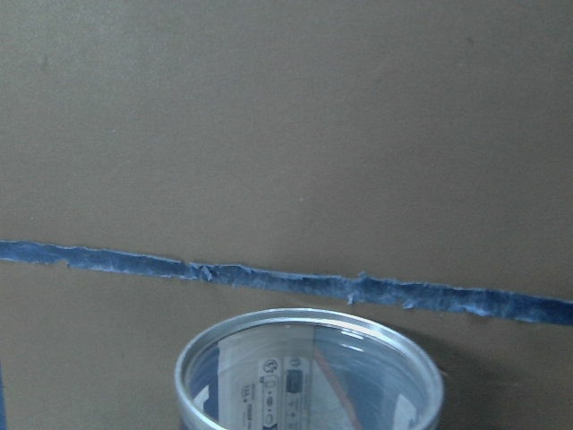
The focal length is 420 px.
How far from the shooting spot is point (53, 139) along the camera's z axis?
17.1 cm

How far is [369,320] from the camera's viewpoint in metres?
0.154

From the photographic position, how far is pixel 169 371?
0.178 meters

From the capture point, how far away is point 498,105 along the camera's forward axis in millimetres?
135

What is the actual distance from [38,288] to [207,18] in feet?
0.449

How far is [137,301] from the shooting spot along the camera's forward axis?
0.176 meters

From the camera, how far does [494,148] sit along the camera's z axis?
0.449 ft

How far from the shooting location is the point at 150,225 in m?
0.168

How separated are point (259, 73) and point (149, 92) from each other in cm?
4.4

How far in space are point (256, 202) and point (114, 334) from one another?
8.8cm

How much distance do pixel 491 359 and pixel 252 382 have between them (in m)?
0.088

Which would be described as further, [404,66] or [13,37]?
[13,37]

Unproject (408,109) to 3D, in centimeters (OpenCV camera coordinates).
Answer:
(4.1, -3.6, 14.1)

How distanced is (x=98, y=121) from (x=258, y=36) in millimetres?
72

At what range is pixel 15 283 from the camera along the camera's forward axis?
0.616ft

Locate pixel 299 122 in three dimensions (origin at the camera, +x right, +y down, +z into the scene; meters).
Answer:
(0.004, -0.034, 0.149)

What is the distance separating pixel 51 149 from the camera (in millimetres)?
172

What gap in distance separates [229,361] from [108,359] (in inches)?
2.46

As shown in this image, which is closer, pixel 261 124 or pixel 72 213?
pixel 261 124

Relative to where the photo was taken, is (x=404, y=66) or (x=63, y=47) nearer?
(x=404, y=66)

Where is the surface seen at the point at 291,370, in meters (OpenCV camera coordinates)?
(0.002, 0.058, 0.158)
